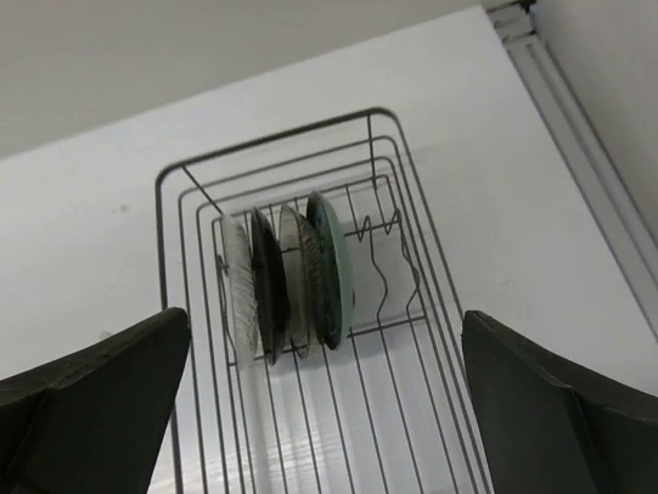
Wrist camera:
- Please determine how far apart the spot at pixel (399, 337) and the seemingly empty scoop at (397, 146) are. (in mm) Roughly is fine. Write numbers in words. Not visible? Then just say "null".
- null
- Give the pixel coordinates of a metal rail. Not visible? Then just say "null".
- (599, 152)
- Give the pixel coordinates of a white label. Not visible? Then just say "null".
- null
